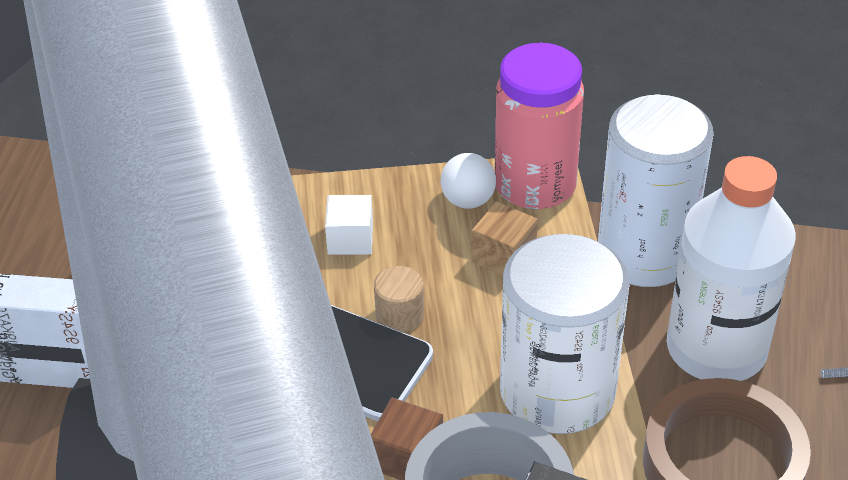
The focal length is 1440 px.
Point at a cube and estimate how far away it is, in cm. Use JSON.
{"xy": [349, 224], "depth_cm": 98.7}
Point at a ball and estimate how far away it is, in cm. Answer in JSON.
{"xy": [468, 180], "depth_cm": 101.0}
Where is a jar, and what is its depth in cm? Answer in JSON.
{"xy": [538, 125], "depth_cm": 97.2}
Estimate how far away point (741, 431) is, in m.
0.90
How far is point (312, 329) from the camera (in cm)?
42.2
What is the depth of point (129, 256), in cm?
42.8
